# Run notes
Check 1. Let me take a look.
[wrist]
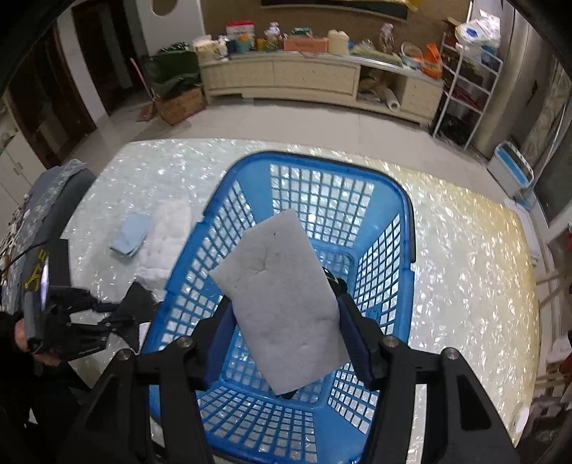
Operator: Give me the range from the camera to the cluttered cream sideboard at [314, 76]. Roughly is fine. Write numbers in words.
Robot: One thousand one hundred thirty-eight millimetres
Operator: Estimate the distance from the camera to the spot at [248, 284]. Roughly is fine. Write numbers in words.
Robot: One hundred four millimetres
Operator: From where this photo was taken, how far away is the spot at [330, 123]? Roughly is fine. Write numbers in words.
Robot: One thousand two hundred eighteen millimetres
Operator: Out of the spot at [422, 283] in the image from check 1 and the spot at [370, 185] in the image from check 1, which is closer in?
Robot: The spot at [370, 185] in the image from check 1
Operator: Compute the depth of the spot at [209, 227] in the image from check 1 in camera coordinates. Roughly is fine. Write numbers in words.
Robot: One hundred eighty-one millimetres
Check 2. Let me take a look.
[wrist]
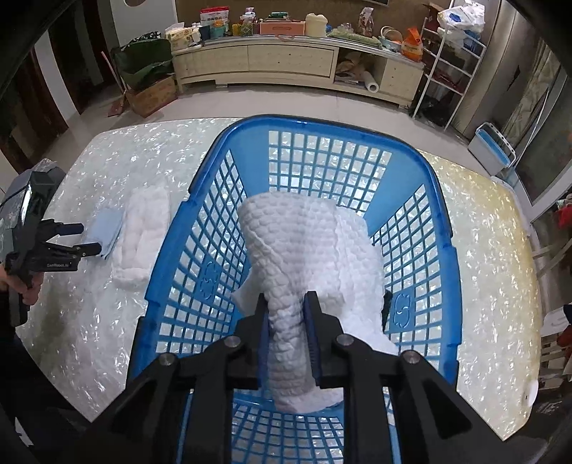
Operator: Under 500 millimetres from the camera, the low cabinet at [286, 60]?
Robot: No
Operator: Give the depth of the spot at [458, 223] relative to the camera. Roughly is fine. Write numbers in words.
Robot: Two hundred eighty-six millimetres
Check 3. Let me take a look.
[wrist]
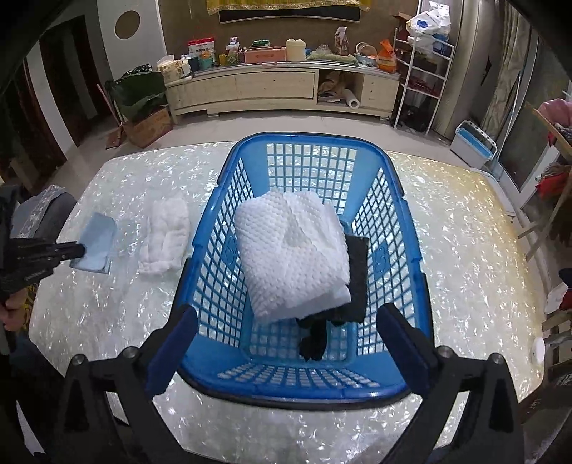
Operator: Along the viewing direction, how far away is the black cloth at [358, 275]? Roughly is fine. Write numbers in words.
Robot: Two hundred one millimetres
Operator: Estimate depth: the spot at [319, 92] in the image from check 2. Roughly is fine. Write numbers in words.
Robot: One thousand two hundred thirty-seven millimetres
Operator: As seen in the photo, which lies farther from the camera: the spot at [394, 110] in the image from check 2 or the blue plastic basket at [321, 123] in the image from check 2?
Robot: The spot at [394, 110] in the image from check 2
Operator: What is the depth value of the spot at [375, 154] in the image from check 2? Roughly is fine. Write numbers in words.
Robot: One hundred seventy-three millimetres
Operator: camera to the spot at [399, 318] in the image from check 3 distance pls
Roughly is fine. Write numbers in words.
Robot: Eighty-seven millimetres
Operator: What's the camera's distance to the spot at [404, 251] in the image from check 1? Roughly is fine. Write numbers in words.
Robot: One hundred sixty-one millimetres
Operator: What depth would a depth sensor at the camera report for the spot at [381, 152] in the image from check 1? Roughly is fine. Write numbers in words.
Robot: One thousand eighty-four millimetres
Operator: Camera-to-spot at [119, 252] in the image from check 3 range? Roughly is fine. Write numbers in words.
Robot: Three hundred eighteen millimetres
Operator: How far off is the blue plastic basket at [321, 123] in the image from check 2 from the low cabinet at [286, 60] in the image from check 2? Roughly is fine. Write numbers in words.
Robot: One thousand three hundred ninety-five millimetres
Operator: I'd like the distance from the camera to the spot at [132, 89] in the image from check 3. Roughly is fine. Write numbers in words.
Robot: Nine hundred twenty-three millimetres
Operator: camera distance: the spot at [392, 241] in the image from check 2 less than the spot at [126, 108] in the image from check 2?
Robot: Yes
